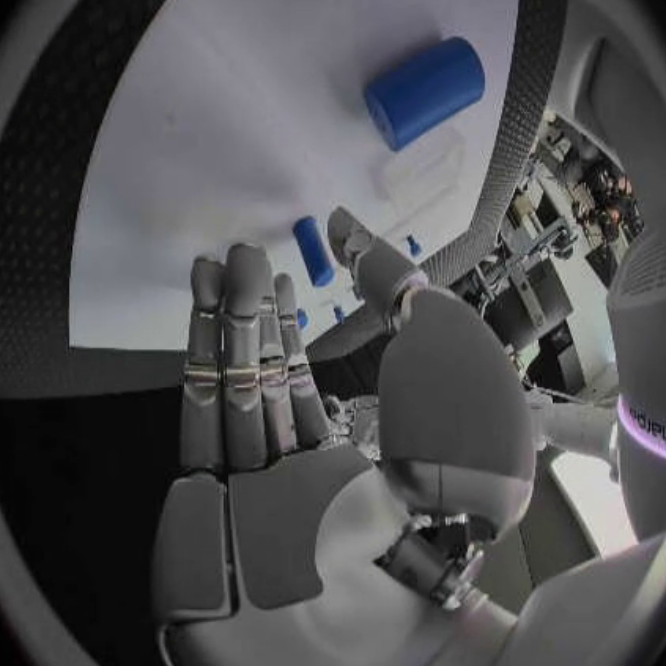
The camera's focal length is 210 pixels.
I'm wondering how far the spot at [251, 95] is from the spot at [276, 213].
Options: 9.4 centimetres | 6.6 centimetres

6.6 centimetres

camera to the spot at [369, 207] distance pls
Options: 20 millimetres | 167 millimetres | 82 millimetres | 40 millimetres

167 millimetres

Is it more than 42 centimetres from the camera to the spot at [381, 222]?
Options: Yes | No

No

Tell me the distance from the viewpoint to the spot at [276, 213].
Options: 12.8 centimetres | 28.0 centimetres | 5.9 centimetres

12.8 centimetres

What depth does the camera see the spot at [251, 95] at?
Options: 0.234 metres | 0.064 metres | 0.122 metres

0.064 metres

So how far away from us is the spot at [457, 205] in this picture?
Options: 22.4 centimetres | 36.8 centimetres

22.4 centimetres

